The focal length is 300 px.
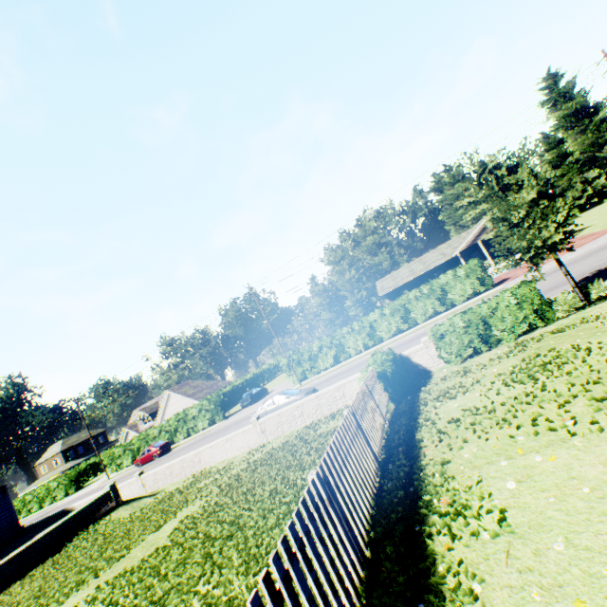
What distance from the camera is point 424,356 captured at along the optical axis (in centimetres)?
1367

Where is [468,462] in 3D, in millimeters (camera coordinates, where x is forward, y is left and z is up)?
(4512, -2446, -2362)

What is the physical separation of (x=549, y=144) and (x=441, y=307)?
185 feet

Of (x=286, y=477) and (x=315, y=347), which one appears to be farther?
(x=315, y=347)

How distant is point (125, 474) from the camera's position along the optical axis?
119 ft

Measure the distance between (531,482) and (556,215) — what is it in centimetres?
1011

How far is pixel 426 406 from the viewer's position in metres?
8.17

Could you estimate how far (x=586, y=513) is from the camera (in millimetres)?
2906

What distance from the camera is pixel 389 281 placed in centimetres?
4538

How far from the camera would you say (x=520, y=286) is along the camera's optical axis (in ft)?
40.4

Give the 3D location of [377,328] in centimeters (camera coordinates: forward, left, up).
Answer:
(2992, -734, -248)

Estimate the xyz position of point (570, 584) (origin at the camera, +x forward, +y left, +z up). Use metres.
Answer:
(2.44, -2.14, -2.26)

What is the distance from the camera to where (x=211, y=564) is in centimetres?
558

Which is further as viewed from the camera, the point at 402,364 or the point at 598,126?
the point at 598,126

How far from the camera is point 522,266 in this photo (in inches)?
1220

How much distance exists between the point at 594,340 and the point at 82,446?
3595 inches

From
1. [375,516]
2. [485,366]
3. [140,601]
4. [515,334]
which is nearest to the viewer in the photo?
[375,516]

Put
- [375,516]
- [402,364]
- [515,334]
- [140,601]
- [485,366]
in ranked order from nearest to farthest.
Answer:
1. [375,516]
2. [140,601]
3. [485,366]
4. [515,334]
5. [402,364]

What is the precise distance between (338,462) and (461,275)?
26997 mm

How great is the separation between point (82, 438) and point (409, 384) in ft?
280

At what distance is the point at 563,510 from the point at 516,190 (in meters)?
11.3

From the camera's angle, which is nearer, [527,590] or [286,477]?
[527,590]

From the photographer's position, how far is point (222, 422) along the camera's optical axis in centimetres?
3544
